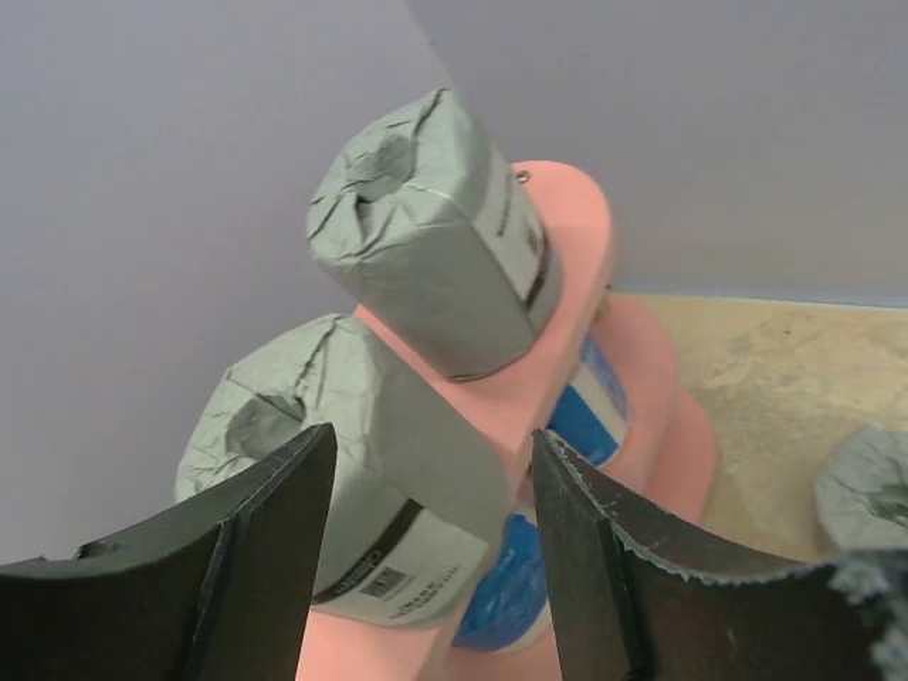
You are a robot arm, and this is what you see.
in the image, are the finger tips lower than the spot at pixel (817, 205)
yes
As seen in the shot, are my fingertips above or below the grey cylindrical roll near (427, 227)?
below
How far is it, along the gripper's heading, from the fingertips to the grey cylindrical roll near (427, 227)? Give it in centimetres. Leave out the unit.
11.4
